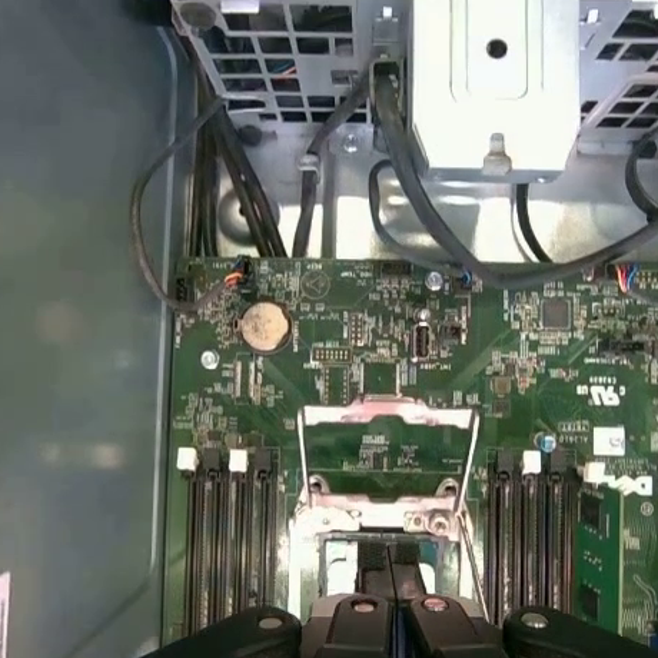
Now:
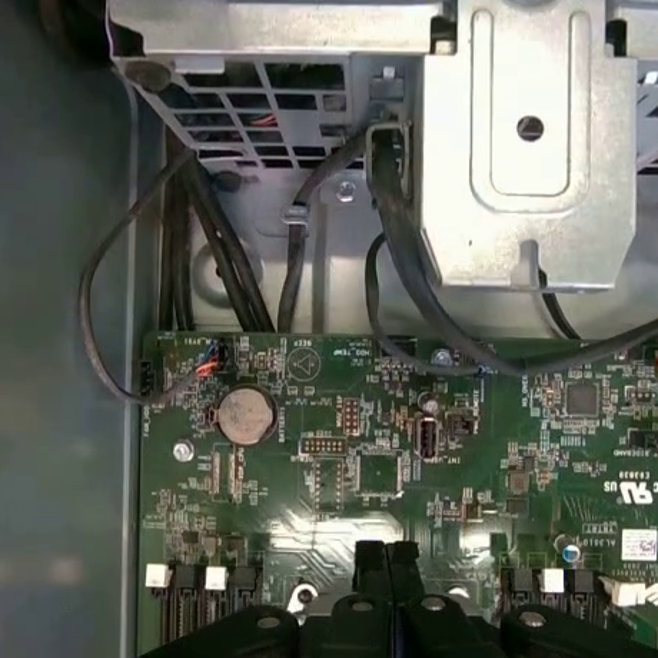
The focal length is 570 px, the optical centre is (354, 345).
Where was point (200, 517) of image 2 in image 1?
[224, 417]
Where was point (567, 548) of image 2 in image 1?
[544, 439]
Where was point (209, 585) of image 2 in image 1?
[232, 467]
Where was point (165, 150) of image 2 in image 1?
[197, 106]
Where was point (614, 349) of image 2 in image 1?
[582, 266]
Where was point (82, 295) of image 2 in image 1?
[133, 205]
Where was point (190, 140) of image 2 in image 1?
[223, 89]
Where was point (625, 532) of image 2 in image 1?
[596, 430]
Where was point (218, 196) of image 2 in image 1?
[242, 146]
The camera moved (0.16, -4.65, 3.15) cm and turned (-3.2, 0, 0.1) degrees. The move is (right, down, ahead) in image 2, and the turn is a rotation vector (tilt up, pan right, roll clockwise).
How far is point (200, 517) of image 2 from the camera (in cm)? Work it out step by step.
Same point in image 1: (224, 417)
Lens distortion: small
With the camera's turn undone = (224, 417) rotated by (3.2, 0, -0.1) degrees = (225, 385)
Parallax in y = 385 - 517 = -132 px
Pixels from centre = 385 - 345 = 40 px
Depth = (focal length * move down - pixels from centre * move ahead) / parallax = (570 * (-4.65) - 40 * 3.15) / (-132) = (-2650.5 - 126) / (-132) = -2776.5 / (-132) = 21.0 cm
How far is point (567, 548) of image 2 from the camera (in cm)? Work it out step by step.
Same point in image 1: (544, 439)
Lens distortion: small
With the camera's turn undone = (544, 439) rotated by (3.2, 0, -0.1) degrees = (543, 406)
Parallax in y = 406 - 548 = -142 px
Pixels from centre = 406 - 345 = 61 px
Depth = (focal length * move down - pixels from centre * move ahead) / parallax = (570 * (-4.65) - 61 * 3.15) / (-142) = (-2650.5 - 192.15) / (-142) = -2842.65 / (-142) = 20.0 cm
